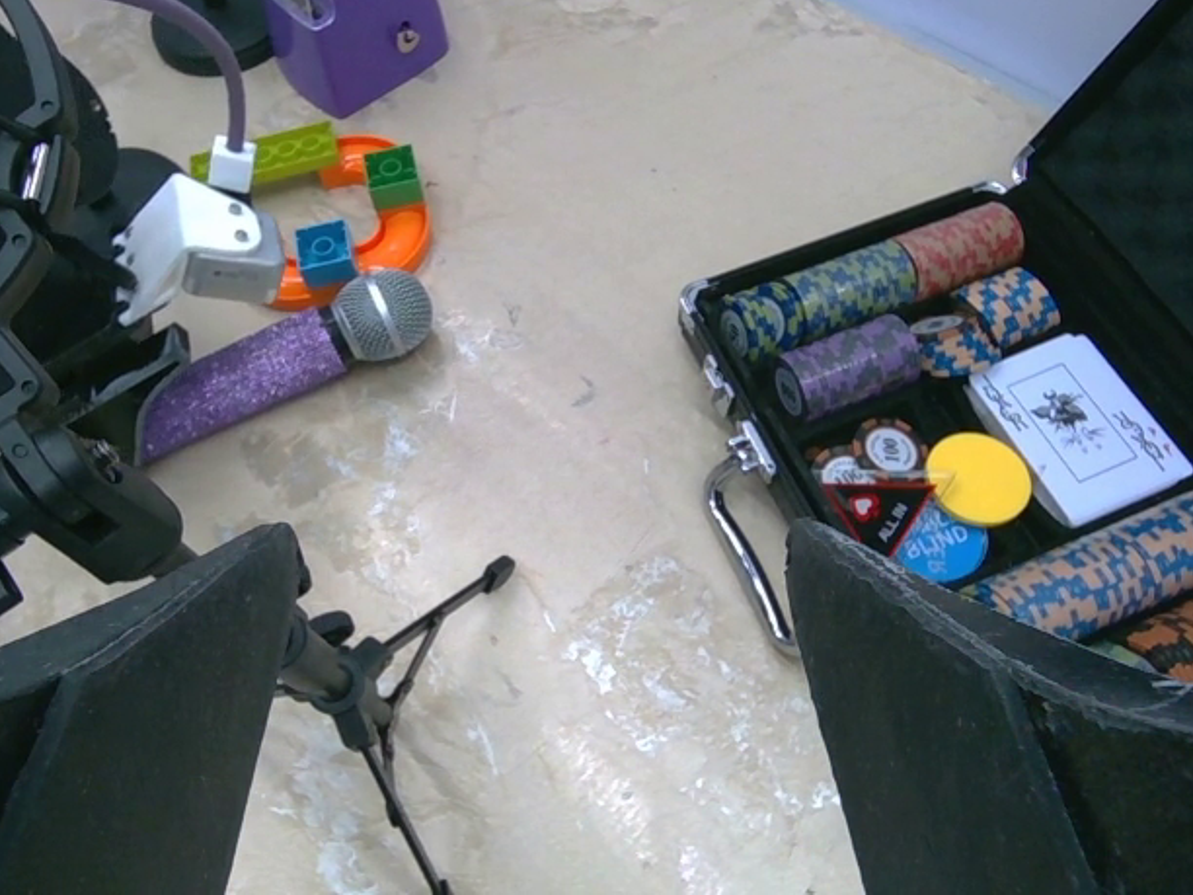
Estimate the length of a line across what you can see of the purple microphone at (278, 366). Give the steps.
Actual size ≈ 4.1 cm
Opposite edges: (263, 329), (292, 398)
Size in the image = √((292 − 263)² + (398 − 329)²) = 75 px
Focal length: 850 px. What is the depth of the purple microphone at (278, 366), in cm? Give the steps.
Depth = focal length × actual size / size in the image = 850 × 4.1 / 75 = 46.5 cm
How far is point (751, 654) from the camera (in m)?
0.41
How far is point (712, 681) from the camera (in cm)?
40.9
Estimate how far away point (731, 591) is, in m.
0.43
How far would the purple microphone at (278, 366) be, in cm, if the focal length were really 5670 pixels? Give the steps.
Depth = focal length × actual size / size in the image = 5670 × 4.1 / 75 = 310.0 cm
